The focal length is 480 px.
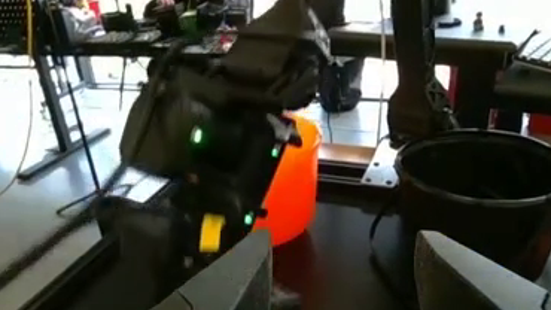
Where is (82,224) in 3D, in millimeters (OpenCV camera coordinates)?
(-934, 337, 2339)

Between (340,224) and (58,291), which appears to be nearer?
(58,291)

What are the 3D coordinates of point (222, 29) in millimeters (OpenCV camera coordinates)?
(-236, -562, 2187)

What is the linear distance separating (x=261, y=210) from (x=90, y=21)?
233.8 cm

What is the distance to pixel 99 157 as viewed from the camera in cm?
298.4

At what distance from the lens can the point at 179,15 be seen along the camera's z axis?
2.241m

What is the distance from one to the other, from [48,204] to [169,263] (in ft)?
8.098

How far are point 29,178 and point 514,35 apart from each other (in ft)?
8.909

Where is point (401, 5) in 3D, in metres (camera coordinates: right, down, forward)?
(0.143, -0.169, 0.550)

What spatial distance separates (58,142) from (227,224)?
3.034m

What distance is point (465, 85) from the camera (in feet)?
3.252

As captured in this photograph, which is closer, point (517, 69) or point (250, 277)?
point (250, 277)

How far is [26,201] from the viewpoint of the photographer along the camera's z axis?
258.1 cm

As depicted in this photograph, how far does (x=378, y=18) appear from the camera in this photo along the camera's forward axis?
1146 mm

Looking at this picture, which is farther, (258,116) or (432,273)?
(258,116)

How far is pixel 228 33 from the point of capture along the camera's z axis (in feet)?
6.969

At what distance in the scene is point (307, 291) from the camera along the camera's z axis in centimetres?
53.4

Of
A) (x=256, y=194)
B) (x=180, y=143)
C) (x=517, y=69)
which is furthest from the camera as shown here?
(x=517, y=69)

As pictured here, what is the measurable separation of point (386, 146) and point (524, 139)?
1.027ft

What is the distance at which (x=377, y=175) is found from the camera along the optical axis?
2.421ft

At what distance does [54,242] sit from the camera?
2.223 metres

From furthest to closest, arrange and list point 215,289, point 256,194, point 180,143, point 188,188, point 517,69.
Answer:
point 517,69 > point 256,194 > point 188,188 > point 180,143 > point 215,289

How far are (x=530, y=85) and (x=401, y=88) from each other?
1.468ft
